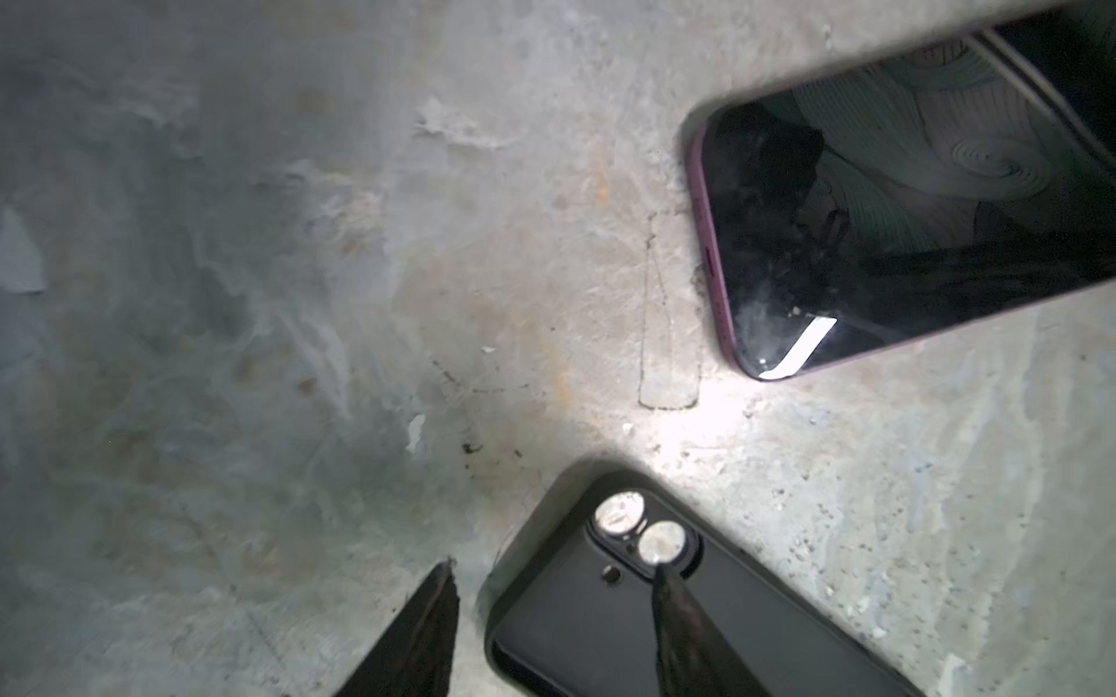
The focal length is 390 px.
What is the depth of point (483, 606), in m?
0.12
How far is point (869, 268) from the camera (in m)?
0.11
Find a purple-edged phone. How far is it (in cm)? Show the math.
Position in the image: (904, 192)
Endpoints: (881, 61), (959, 324)
Apparent size = √((959 − 881)² + (324 − 61)²) = 274 px
Real size ≈ 7.1 cm
Distance = focal length × real size / apparent size = 390 × 7.1 / 274 = 10.1 cm
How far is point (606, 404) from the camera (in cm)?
11.8
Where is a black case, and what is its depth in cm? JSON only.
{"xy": [571, 628], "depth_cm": 12.6}
